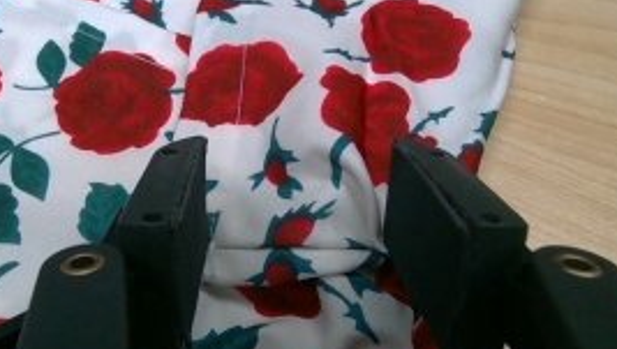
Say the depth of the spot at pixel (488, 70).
roughly 14.8 cm
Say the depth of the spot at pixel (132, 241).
roughly 6.9 cm
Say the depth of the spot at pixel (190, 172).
roughly 8.3 cm
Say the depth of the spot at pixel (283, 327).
roughly 9.1 cm
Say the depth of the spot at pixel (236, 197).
roughly 10.0 cm
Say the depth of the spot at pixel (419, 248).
roughly 8.5 cm
